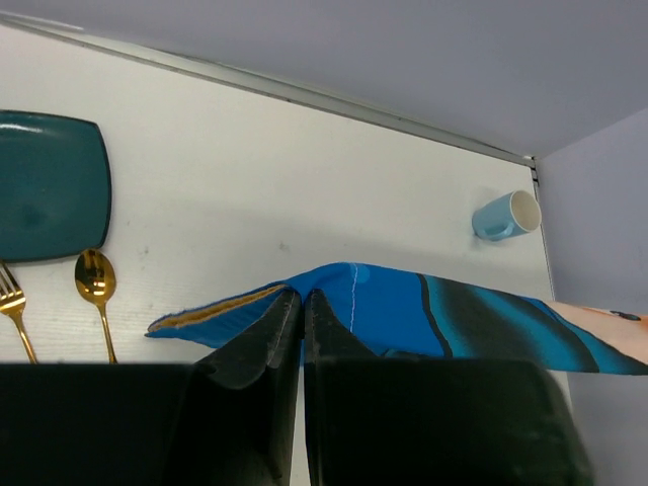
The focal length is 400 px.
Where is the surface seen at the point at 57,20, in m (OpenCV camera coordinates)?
(-0.364, -0.317, 0.543)

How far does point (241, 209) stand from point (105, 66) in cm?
27.9

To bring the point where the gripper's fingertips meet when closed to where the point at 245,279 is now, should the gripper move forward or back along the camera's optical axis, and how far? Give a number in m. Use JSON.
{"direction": "forward", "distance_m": 0.418}

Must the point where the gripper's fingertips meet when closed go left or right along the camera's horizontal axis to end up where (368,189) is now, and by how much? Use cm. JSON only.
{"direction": "right", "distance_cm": 9.1}

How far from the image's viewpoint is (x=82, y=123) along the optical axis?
50.7 centimetres

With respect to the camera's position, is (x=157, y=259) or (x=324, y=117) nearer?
(x=157, y=259)

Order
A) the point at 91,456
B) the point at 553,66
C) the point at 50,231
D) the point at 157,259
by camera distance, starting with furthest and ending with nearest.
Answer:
the point at 553,66 > the point at 157,259 > the point at 50,231 > the point at 91,456

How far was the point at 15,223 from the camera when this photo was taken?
44.9cm

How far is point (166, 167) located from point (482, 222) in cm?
56.7

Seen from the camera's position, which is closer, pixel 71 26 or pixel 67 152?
pixel 67 152

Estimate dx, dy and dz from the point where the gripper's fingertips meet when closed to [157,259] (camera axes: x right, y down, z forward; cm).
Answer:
(-21.0, -0.3, 37.4)

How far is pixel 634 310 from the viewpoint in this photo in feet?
2.491

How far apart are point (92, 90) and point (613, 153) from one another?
3.167ft

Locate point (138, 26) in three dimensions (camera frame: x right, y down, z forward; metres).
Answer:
(-0.259, -0.318, 0.559)

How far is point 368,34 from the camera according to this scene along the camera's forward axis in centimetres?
58.2

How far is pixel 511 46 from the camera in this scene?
607 mm

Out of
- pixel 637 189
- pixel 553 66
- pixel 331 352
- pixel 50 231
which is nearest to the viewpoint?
pixel 331 352

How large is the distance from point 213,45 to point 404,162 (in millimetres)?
391

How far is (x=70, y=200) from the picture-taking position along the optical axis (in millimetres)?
479

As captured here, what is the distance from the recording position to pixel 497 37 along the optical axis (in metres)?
0.591

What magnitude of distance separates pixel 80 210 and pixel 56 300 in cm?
11.1

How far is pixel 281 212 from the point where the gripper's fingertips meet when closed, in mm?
480

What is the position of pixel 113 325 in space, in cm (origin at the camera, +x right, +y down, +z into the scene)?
(-25.3, 9.4, 48.3)

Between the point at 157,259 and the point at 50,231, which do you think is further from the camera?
the point at 157,259

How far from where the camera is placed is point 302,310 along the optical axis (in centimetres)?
12.1

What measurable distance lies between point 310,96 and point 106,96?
327 mm

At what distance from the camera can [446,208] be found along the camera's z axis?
776mm
